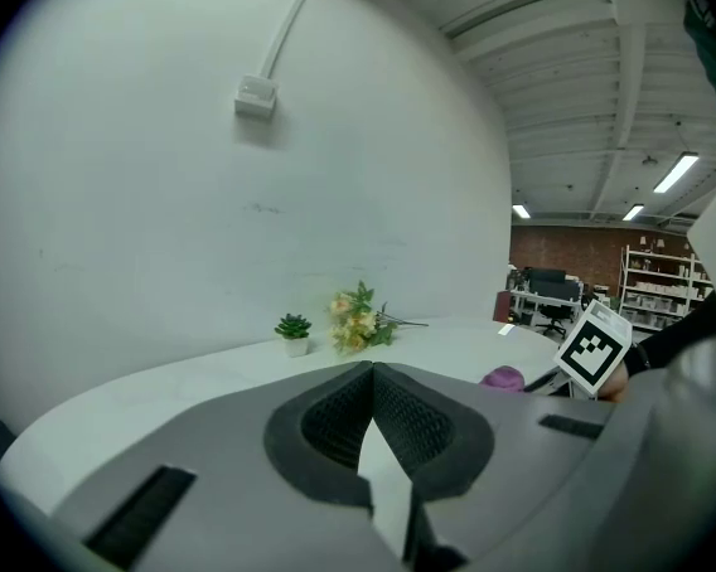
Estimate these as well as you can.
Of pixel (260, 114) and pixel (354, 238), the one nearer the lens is pixel (260, 114).
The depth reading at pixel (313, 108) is 38.0 cm.
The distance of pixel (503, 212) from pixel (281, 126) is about 164.5 cm.
